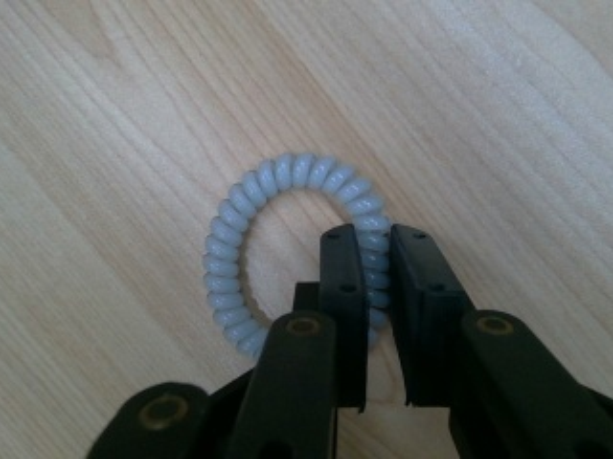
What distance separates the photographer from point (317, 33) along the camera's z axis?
0.107m

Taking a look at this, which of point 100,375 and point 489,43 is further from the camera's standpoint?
point 100,375

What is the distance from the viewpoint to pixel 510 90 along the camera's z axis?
101mm

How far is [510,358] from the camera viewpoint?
0.188 feet

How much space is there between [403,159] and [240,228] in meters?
0.045

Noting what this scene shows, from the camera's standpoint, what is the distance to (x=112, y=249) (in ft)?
0.390

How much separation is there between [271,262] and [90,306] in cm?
5.3

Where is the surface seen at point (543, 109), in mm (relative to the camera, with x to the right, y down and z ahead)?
(60, -30, 100)

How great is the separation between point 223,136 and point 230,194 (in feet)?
0.052

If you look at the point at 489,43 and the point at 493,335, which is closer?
the point at 493,335

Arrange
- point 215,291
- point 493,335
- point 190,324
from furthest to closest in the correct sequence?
point 190,324 > point 215,291 > point 493,335

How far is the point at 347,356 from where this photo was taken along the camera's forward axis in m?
0.072

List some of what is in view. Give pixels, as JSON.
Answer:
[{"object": "pale blue-grey spiral hair tie", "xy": [234, 222]}]

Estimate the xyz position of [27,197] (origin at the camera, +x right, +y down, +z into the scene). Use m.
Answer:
(-0.077, -0.009, 0.121)

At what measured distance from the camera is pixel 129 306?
11.9cm

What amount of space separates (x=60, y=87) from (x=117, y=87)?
0.053ft

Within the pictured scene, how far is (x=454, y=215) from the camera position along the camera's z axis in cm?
10.5

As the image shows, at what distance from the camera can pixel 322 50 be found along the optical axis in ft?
0.350
